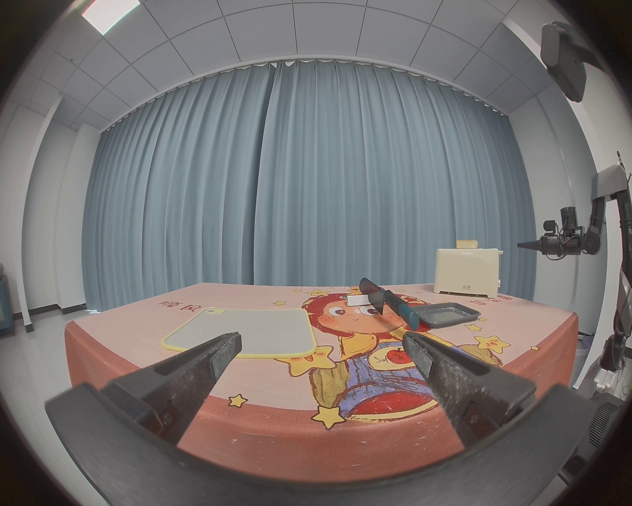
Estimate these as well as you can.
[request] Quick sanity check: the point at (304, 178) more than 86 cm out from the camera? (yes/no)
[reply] Yes.
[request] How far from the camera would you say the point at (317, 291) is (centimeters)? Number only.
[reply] 62.4
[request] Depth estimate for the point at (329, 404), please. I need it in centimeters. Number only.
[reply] 13.3
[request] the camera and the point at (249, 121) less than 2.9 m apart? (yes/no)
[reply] Yes.
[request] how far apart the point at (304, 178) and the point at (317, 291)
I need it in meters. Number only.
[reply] 0.907
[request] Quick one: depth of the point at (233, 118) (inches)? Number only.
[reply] 45.6
